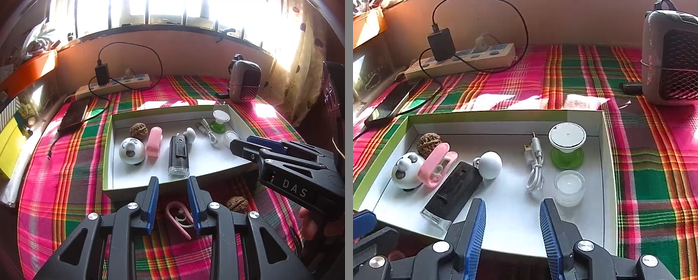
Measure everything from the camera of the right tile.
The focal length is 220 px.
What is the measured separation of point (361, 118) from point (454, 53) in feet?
0.836

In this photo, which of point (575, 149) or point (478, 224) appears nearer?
point (478, 224)

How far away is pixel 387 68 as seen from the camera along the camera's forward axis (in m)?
0.522

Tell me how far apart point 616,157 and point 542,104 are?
0.126 m

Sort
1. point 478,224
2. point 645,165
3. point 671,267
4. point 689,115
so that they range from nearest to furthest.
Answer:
point 478,224 → point 671,267 → point 645,165 → point 689,115

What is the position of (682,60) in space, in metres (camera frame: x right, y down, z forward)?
(0.199, -0.102, 0.207)

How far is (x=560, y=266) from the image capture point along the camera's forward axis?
0.070 metres

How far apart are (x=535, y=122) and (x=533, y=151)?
0.121ft

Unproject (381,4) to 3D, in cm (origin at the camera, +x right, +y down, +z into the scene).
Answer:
(-38.7, -38.6, 41.4)

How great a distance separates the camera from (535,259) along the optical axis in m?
0.121

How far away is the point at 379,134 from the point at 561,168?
29.5 centimetres

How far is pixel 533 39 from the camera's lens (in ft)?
1.571

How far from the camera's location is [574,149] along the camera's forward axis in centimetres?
18.6

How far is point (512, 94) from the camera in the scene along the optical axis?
0.326 meters

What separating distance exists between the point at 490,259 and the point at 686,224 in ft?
0.561

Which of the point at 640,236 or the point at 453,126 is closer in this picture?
the point at 640,236

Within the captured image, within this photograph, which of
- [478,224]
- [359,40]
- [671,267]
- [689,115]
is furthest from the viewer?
[359,40]

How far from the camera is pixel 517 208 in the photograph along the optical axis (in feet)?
0.602

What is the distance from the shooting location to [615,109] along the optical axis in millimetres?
268

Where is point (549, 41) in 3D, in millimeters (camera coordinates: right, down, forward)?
(60, -234, 475)

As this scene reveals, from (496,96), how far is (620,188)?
21.8 centimetres

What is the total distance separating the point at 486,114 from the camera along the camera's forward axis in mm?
237

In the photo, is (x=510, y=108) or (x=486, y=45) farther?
(x=486, y=45)
